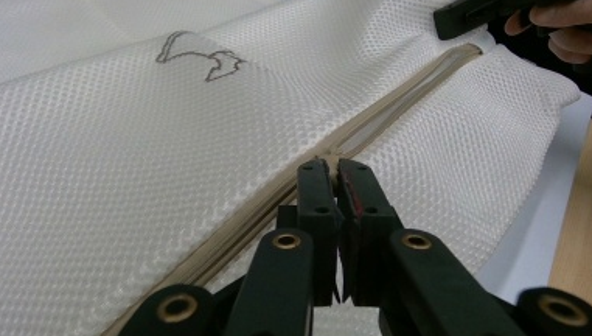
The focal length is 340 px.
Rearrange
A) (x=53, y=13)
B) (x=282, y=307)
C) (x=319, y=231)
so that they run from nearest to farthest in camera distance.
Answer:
(x=282, y=307) → (x=319, y=231) → (x=53, y=13)

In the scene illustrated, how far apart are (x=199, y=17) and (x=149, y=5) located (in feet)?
0.175

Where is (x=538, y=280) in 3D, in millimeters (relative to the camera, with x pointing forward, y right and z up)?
(258, 188, -88)

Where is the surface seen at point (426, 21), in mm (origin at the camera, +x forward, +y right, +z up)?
(245, 95, 107)

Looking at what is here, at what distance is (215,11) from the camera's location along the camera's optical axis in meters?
0.383

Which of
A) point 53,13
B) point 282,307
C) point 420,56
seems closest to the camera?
point 282,307

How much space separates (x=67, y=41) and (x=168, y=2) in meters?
0.124

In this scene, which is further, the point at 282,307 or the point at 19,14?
the point at 19,14

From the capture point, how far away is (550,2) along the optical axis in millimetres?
223

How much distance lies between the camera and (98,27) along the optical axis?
12.43 inches

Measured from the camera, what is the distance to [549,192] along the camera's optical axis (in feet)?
1.065

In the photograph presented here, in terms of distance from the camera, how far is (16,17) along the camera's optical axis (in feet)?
0.982

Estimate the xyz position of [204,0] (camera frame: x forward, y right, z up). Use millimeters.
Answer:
(395, -107, 196)

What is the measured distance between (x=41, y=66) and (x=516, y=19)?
365 millimetres

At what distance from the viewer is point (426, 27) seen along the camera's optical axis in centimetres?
24.5

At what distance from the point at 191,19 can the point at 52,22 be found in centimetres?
12.6

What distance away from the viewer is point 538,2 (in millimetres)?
226

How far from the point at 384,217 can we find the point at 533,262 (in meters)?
0.263

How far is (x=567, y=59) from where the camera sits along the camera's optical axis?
0.833 ft

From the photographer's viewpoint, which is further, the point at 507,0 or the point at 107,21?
the point at 107,21

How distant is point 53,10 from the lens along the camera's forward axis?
32.0 cm

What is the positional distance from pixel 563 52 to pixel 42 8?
44.9cm
